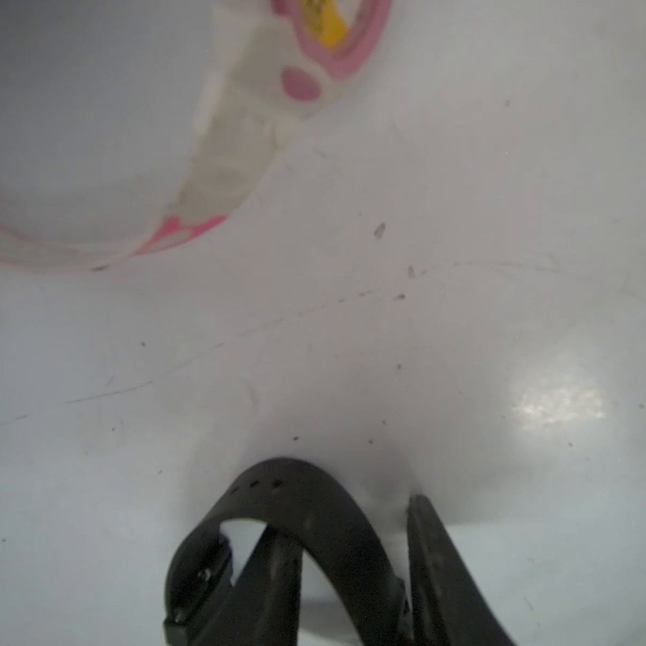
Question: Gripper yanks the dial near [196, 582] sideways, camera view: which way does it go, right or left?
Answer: right

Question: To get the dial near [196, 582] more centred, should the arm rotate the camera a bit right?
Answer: no

